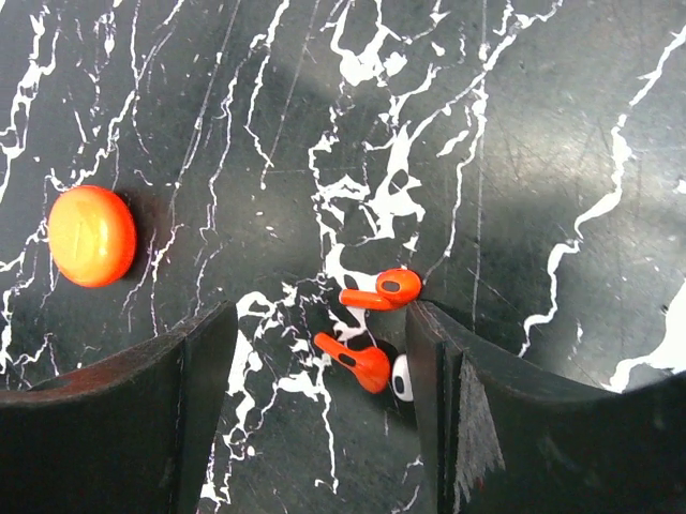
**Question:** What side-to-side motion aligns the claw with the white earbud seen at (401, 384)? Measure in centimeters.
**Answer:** I'd say 3.0 cm to the right.

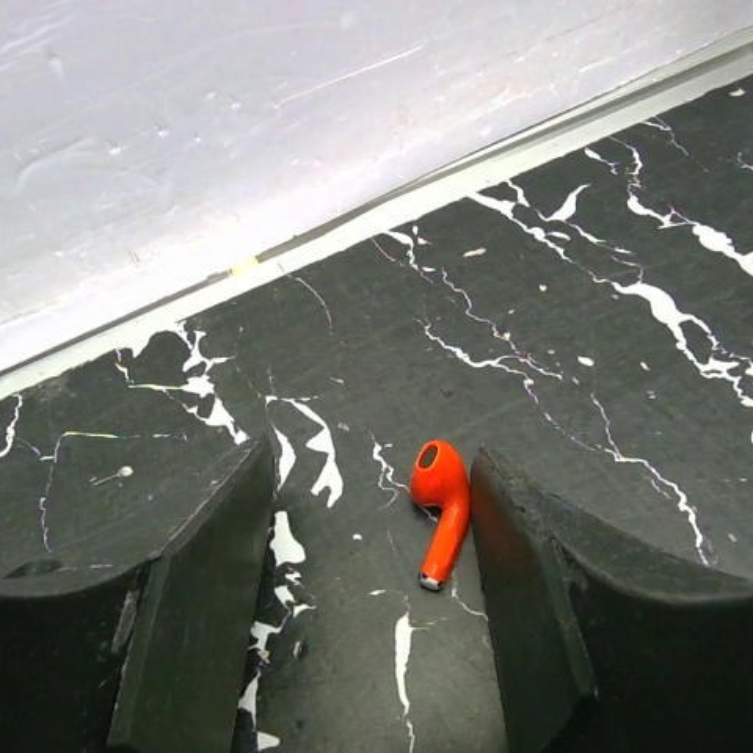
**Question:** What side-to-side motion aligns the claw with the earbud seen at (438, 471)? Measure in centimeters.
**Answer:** I'd say 1.6 cm to the right.

